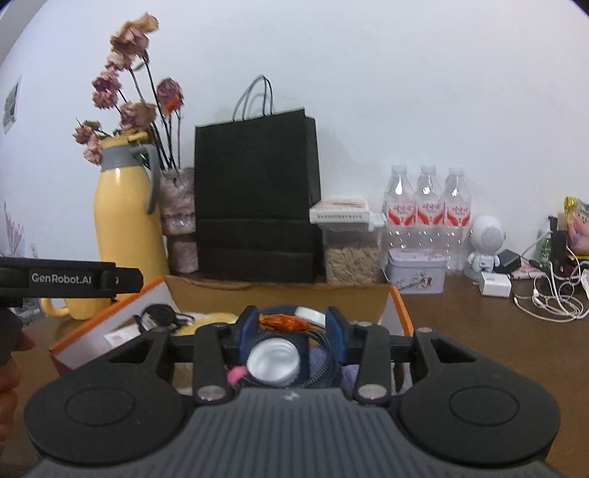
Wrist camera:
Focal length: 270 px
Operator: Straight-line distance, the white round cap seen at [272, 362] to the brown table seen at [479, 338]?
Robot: 11.1 inches
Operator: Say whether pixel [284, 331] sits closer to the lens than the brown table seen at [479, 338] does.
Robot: Yes
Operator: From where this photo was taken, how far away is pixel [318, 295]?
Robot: 13.2 inches
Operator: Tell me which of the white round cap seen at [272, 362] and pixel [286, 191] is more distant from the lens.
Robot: Pixel [286, 191]
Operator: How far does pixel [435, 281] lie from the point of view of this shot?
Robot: 17.2 inches
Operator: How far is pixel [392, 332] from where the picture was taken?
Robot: 10.6 inches
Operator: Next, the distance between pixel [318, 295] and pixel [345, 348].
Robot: 9.7 inches
